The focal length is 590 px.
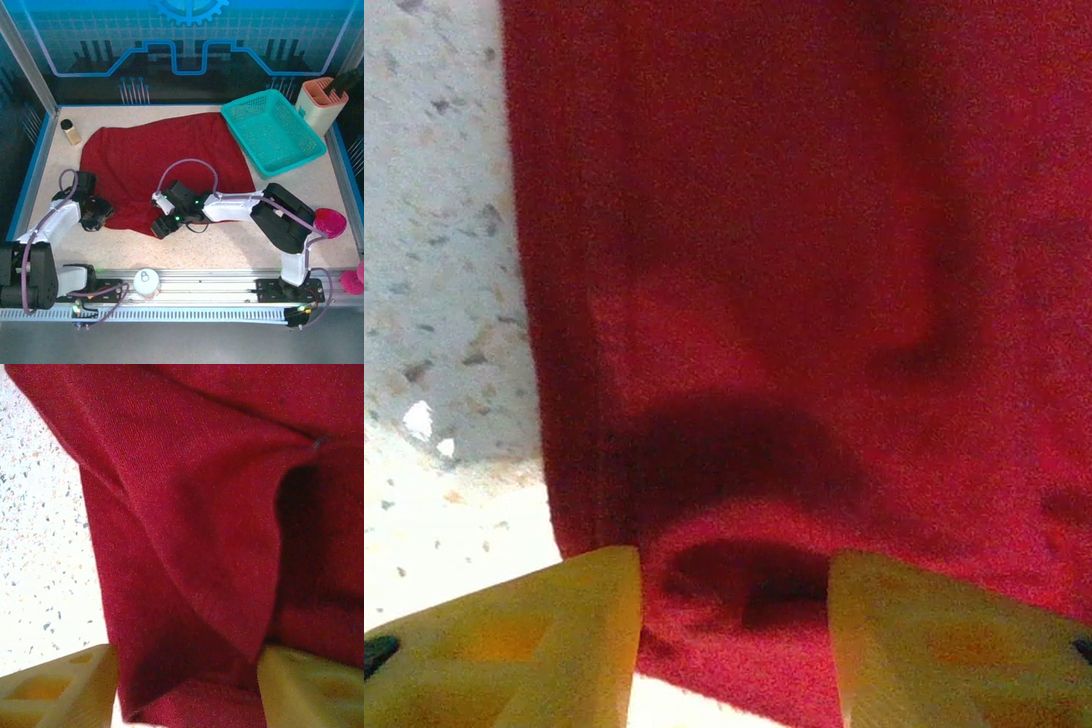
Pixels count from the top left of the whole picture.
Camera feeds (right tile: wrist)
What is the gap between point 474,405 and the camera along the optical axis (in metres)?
0.097

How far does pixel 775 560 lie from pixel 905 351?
4.5cm

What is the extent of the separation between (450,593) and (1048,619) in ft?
0.322

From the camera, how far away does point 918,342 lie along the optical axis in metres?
0.101

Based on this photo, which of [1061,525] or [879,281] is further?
[1061,525]

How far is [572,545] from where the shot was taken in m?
0.106

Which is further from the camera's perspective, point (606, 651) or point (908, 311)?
point (908, 311)

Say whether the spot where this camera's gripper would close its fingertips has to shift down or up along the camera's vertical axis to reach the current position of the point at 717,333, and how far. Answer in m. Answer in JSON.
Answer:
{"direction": "up", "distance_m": 0.039}

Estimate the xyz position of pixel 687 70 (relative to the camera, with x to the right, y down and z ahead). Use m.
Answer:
(-0.006, -0.042, 0.083)

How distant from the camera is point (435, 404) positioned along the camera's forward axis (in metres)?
0.095

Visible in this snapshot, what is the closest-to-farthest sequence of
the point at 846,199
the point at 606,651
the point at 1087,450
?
1. the point at 606,651
2. the point at 846,199
3. the point at 1087,450

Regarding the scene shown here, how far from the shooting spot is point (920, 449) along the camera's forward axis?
10.6cm

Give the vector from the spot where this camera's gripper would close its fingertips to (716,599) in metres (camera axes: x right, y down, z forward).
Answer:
(-0.003, 0.009, 0.015)

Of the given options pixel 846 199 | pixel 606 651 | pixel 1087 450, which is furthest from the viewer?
pixel 1087 450

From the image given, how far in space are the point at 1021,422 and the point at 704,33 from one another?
0.279 feet

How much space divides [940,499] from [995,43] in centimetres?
7.7

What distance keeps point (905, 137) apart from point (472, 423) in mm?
83

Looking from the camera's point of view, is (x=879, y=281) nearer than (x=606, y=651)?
No

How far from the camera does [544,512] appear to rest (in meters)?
0.107

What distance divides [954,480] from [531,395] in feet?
0.252

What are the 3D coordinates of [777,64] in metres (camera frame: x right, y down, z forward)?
(0.007, -0.043, 0.085)

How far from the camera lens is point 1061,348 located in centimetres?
10.7

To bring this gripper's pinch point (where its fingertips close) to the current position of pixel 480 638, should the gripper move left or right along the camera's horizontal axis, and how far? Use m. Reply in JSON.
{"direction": "left", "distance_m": 0.030}

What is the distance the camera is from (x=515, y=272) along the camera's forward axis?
0.091 metres

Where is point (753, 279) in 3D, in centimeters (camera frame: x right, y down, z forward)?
(0.4, -1.3, 9.5)

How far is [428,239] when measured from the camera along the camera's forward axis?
8.6 cm

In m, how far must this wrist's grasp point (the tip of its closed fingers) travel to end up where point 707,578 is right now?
0.015
